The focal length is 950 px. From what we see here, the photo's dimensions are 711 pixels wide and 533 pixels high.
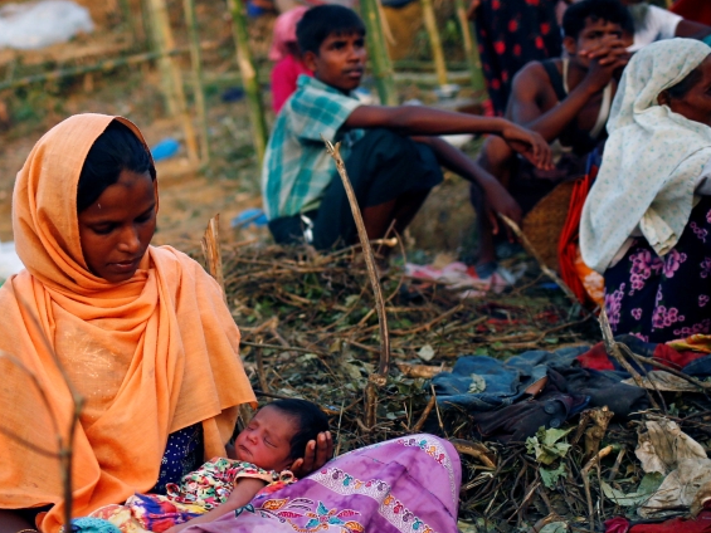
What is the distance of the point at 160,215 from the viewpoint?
7616mm

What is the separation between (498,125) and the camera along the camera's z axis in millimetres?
3808

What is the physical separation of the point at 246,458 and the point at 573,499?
812 millimetres

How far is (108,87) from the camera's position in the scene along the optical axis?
1178 centimetres

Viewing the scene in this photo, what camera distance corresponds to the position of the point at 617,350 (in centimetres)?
288

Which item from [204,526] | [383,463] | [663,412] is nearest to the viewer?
[204,526]

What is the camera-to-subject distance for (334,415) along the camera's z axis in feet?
9.27

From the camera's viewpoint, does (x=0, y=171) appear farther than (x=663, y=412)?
Yes

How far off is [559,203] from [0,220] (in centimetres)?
588

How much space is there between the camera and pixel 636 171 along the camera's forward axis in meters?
3.25

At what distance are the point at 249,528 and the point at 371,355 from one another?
161cm

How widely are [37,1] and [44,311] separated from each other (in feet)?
38.2

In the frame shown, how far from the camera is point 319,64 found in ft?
14.2

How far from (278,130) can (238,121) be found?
5.68 meters

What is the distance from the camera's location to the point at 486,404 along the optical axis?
8.83 ft

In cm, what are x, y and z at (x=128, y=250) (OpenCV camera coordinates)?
(-47, -3, 194)

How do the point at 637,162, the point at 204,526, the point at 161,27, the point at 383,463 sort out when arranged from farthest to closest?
the point at 161,27 > the point at 637,162 > the point at 383,463 > the point at 204,526

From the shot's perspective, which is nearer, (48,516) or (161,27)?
(48,516)

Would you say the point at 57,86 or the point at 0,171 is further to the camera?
the point at 57,86

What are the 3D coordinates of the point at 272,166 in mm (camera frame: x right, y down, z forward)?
(-409, -491, 4636)

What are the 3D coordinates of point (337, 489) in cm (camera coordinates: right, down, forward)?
(-4, 50, 210)

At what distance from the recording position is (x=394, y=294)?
3.81 metres

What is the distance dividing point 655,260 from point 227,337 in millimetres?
1723
